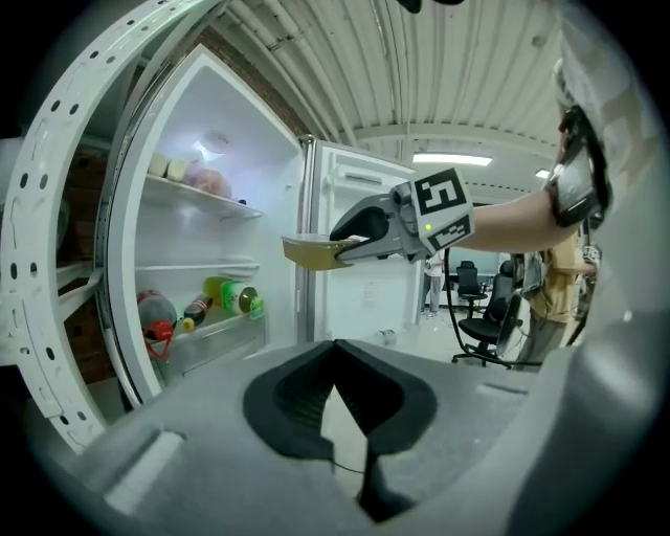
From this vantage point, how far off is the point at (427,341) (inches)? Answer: 70.9
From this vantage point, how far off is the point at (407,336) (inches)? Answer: 22.0
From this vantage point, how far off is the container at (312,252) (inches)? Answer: 9.4
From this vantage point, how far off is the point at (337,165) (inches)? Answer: 17.6
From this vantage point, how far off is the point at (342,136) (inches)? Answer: 65.2
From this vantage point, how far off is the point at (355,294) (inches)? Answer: 21.6
